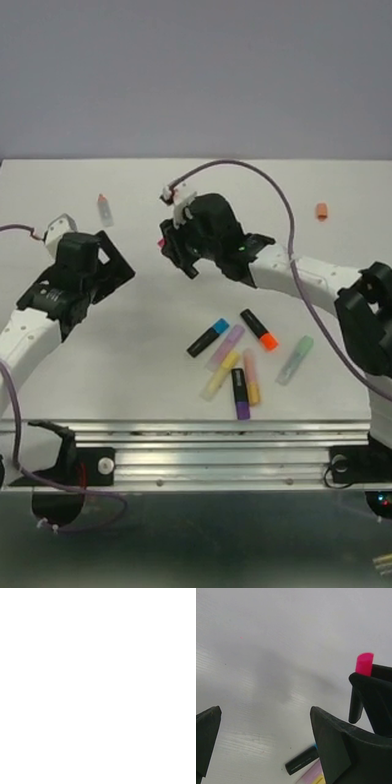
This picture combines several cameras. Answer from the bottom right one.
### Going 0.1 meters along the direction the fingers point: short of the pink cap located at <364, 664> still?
No.

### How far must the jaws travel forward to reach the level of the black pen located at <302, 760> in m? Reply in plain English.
About 0.018 meters, forward only.

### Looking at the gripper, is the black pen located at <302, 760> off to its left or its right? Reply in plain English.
Should be right.

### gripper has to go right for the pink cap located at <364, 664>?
Yes.

